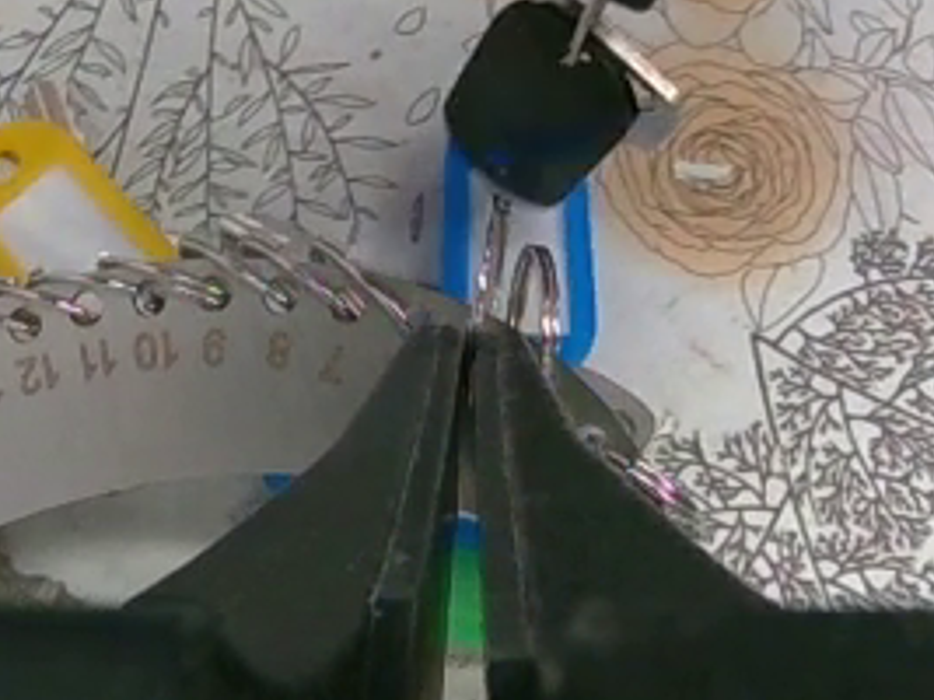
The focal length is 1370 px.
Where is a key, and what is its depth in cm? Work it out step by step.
Position in the image: (536, 110)
Edges: (486, 30), (601, 158)
Size in pixels = √((601 - 486)² + (158 - 30)²) = 172 px
True size ≈ 2.1 cm
Depth = focal length · true size / size in pixels = 1370 · 2.1 / 172 = 16.7 cm
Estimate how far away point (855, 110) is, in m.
0.22
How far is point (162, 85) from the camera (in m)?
0.21
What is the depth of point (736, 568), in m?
0.19
